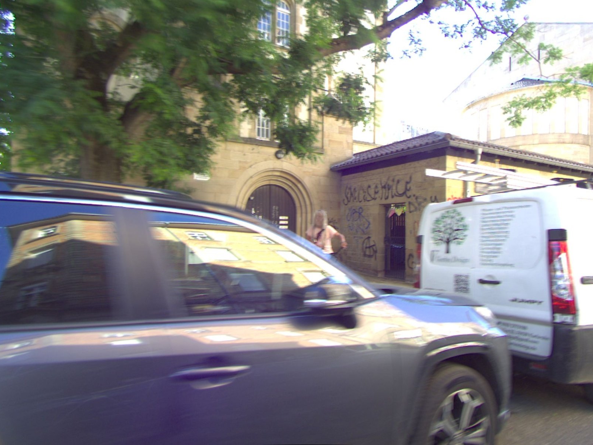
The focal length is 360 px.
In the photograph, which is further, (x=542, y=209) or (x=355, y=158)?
(x=355, y=158)

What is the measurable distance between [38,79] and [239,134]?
7913mm

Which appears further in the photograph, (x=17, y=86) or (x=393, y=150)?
(x=393, y=150)

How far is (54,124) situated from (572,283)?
4.99 metres

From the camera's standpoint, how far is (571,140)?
2263cm

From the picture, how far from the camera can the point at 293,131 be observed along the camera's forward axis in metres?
6.44

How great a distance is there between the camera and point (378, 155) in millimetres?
10496

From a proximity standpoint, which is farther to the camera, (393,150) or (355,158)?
(355,158)

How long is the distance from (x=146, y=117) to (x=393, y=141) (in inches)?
273

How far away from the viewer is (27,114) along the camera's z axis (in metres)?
2.98

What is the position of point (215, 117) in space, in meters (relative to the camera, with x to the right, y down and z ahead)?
(-1.02, -1.28, 4.69)

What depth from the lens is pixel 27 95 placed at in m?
2.94

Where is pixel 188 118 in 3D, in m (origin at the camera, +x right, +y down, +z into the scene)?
(-1.48, -1.37, 5.07)

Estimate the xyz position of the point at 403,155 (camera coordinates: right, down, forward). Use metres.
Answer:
(2.93, -1.77, 9.90)

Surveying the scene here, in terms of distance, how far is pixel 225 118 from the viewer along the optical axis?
461cm

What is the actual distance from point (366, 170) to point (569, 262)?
8.49m

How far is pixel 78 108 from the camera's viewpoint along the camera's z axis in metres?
4.06

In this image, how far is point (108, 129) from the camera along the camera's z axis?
14.6 ft

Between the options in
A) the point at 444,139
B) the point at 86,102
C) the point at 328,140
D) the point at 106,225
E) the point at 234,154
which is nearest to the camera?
the point at 106,225

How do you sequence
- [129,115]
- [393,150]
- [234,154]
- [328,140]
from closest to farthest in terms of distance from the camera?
[129,115]
[393,150]
[234,154]
[328,140]

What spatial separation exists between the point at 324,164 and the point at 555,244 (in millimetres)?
9838

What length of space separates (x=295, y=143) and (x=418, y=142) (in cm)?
345

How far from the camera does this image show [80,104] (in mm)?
4637
